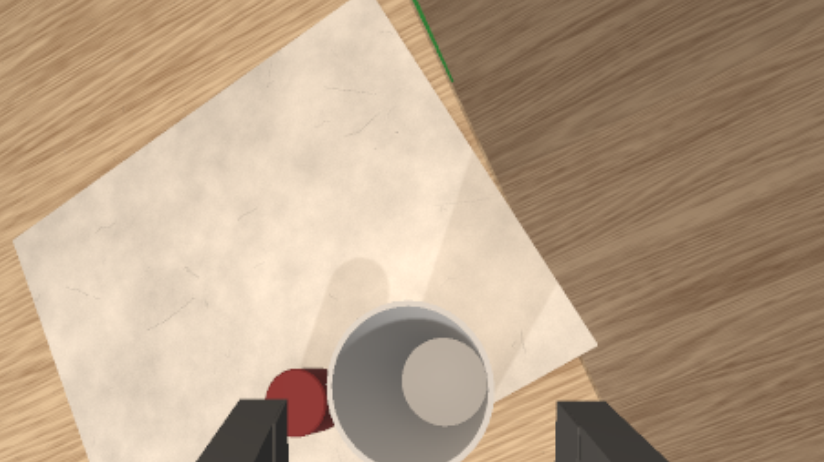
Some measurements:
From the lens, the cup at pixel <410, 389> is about 41.6 centimeters away.
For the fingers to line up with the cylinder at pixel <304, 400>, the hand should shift 6.0 centimeters to the left.
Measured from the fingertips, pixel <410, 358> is 25.4 centimeters away.
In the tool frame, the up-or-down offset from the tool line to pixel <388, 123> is 11.3 centimeters up.
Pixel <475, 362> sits 24.7 centimeters from the gripper's fingertips.
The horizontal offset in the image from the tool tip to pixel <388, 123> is 0.7 centimeters to the left.
